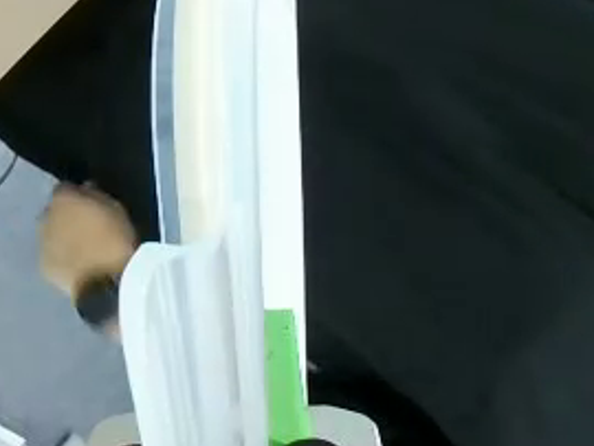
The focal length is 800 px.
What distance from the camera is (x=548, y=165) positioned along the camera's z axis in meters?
0.44

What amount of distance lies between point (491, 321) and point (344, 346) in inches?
3.34

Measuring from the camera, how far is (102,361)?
1.94 m

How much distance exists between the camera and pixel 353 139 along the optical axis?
0.48m

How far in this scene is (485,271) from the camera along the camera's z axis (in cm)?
42.7

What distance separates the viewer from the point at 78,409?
194.2 centimetres

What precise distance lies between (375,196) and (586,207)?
0.12 metres

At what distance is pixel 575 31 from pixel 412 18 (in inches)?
4.08

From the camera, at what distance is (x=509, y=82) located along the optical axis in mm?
458

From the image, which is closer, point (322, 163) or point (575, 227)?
point (575, 227)

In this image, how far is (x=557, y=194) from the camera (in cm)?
43.1

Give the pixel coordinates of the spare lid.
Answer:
(223, 302)

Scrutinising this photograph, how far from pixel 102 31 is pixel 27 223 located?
1132 millimetres

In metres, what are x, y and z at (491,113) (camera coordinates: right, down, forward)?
(0.114, -0.063, 0.456)

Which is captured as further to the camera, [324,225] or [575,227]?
[324,225]

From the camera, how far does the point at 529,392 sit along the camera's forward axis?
40.3 cm

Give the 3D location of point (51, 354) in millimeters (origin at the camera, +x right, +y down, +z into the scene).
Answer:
(-575, 317, 1823)
